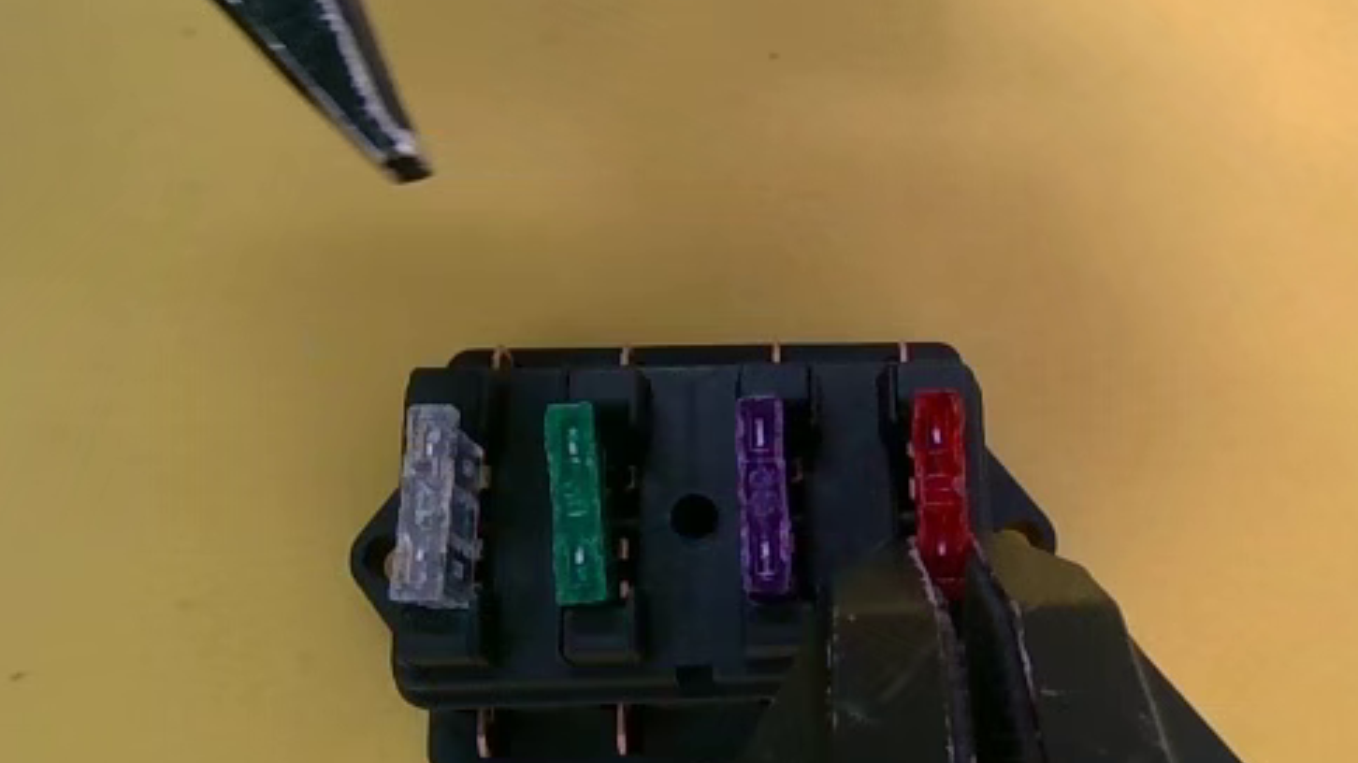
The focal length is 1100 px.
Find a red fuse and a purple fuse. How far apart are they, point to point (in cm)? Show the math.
Red fuse: pixel (938, 410), depth ≈ 12.0 cm
Purple fuse: pixel (770, 579), depth ≈ 11.7 cm
Gap across the image ≈ 2.6 cm
Depth gap = 12.0 - 11.7 = 0.3 cm
Straight-line distance = √(gap across the image² + depth gap²) = √(2.6² + 0.3²) = 2.6 cm
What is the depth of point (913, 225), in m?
0.156
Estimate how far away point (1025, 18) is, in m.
0.168
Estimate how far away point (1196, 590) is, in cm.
13.9
